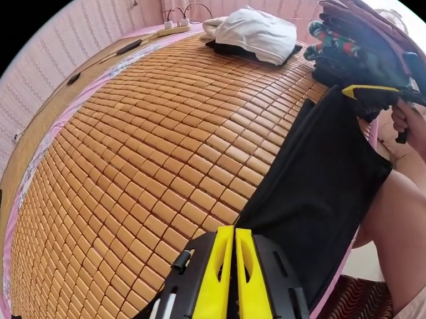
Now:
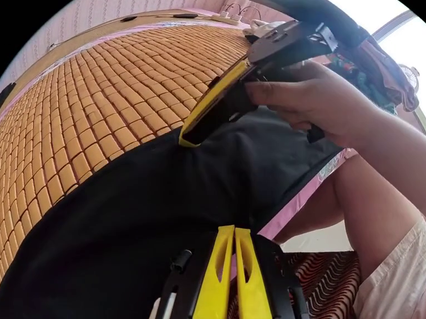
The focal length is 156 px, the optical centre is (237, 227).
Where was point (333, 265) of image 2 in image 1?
[369, 303]
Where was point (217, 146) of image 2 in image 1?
hidden
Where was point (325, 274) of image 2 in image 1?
[362, 313]
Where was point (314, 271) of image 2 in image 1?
[353, 305]
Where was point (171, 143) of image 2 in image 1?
hidden
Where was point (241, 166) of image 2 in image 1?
hidden
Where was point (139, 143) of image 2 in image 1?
hidden
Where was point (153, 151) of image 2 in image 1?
out of view
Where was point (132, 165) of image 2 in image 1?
out of view
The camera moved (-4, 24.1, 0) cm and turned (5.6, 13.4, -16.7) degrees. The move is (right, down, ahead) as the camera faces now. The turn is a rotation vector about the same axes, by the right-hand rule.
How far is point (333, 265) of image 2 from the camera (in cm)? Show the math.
In image 1: (369, 303)
Lens distortion: too large to triangulate
Estimated depth ≈ 37.5 cm
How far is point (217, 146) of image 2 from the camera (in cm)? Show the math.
In image 1: hidden, so can't triangulate
Estimated depth ≈ 21.3 cm
